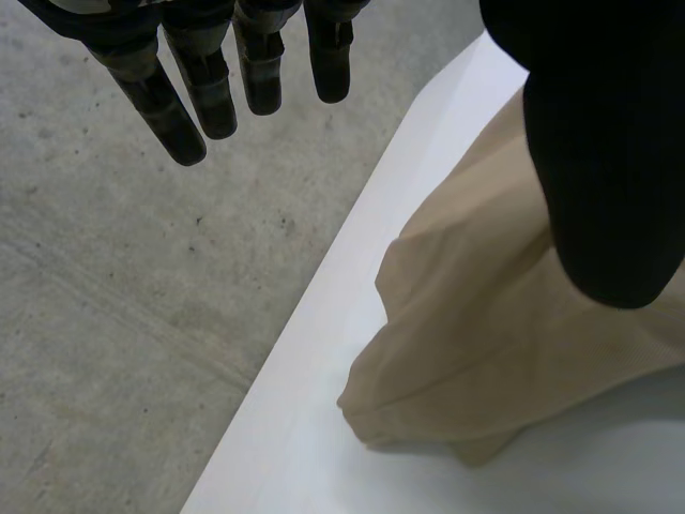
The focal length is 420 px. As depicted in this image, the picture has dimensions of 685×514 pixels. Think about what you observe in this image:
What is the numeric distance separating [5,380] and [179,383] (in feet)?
0.519

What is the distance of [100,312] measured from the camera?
0.450 meters

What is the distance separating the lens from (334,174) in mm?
676

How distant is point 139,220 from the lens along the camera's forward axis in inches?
19.54

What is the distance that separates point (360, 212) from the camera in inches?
23.94

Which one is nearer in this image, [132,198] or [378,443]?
[378,443]

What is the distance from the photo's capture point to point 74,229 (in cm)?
45.7

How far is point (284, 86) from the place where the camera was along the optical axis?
2.201 ft

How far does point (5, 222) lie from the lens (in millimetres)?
426

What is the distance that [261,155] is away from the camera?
61.1cm

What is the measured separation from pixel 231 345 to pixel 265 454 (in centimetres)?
19.2

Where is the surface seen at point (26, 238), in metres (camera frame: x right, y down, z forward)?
(-0.329, -0.023, 0.431)

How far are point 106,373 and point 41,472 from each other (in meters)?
0.100

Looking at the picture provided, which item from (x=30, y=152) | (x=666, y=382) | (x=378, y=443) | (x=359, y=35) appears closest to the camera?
(x=666, y=382)

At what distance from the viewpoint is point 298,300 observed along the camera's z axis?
582 millimetres

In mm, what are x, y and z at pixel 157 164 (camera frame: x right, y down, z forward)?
(-233, -121, 526)

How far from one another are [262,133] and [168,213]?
0.637ft

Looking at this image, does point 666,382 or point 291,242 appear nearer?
point 666,382

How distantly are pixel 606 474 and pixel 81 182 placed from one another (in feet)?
1.751

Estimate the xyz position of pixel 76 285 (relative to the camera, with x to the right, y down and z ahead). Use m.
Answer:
(-0.285, 0.027, 0.445)

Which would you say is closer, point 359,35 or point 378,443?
point 378,443

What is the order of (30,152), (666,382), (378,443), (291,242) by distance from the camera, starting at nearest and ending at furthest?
1. (666,382)
2. (378,443)
3. (30,152)
4. (291,242)

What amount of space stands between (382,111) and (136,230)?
0.490m
